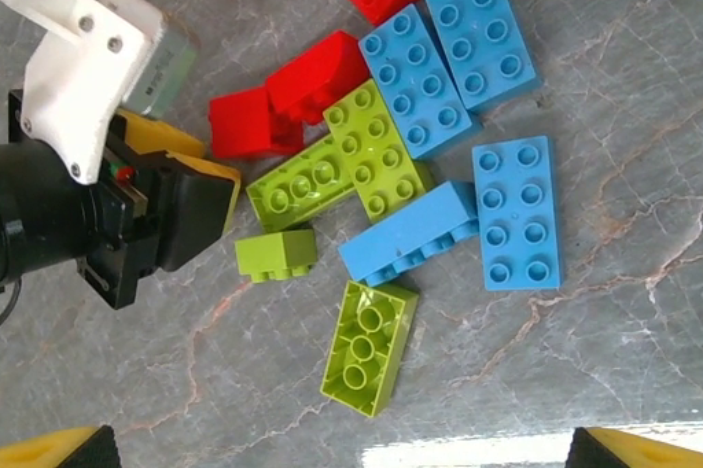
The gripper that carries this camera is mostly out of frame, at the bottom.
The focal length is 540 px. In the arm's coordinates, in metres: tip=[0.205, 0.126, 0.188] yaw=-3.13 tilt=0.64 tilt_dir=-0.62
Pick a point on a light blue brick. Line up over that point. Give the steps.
Light blue brick: pixel (515, 184)
Where the gripper would land: (541, 296)
Error right in the picture ≈ -0.008 m
Error up in the picture ≈ 0.050 m
Picture right, in the arm's axes = (cos(yaw), sin(yaw)) = (cos(-3.13), sin(-3.13)) = (-1.000, -0.012)
Picture up, in the arm's axes = (-sin(yaw), cos(yaw)) = (0.012, -1.000)
Move = error right × picture right + error up × picture up = -0.008 × (-1.000, -0.012) + 0.050 × (0.012, -1.000) = (0.009, -0.050) m
Goal = tip + move = (0.205, 0.126) + (0.009, -0.050) = (0.214, 0.076) m
Length of the move = √(0.009² + (-0.050)²) = 0.051 m
Lined up before the move (within 0.02 m)? 0.051 ≥ 0.02, so no
